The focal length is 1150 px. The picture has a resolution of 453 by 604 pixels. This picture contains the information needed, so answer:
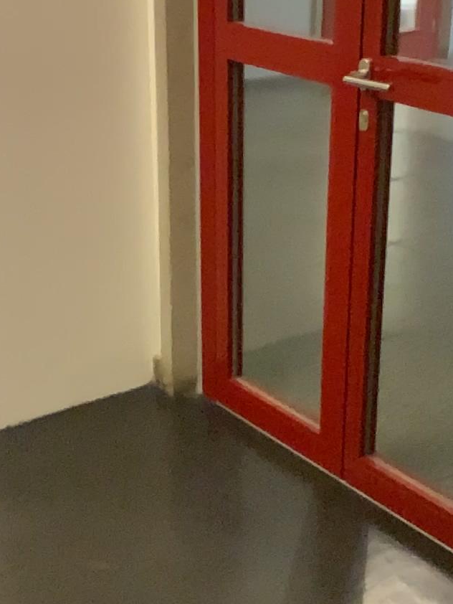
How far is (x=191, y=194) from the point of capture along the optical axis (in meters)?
3.13

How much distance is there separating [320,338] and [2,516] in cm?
89

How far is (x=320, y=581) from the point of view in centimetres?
255

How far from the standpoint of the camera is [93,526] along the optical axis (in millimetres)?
2755

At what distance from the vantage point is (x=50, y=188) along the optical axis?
308 cm

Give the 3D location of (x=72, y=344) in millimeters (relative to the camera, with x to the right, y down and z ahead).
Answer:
(-436, 120, 3278)

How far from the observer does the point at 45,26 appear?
292cm

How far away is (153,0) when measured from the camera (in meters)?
3.05

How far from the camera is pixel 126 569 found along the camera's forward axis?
259 centimetres

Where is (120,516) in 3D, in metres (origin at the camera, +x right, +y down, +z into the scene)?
(-0.26, 0.52, 2.80)

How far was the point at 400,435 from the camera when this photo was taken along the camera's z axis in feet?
10.4

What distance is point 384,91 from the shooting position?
2507 mm

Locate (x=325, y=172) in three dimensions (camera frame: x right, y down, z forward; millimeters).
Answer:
(234, -308, 2723)
